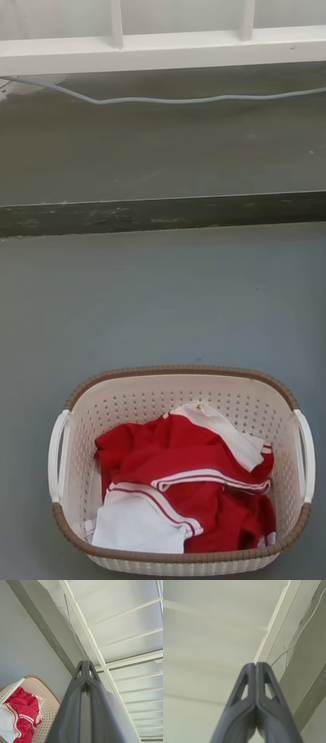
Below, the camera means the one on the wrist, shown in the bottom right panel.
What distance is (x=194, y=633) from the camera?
1055mm

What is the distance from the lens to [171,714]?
99.2 cm

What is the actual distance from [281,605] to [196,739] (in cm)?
66.6

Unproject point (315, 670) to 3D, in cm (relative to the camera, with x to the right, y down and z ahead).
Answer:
(24.5, 3.1, 79.4)

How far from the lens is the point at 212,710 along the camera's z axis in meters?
1.037

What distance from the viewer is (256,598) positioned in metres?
0.997

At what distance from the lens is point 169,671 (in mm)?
1014

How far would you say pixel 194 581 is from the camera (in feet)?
3.107

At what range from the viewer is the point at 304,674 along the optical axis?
0.863 meters

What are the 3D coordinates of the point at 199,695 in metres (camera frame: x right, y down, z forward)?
(-0.192, 0.146, 1.000)

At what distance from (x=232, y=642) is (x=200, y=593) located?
0.265 m

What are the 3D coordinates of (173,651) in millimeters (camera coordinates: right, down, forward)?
(-315, -44, 1025)

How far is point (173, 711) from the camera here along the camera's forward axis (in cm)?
99.7

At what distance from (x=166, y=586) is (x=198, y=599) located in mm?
141

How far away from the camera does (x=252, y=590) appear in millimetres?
979
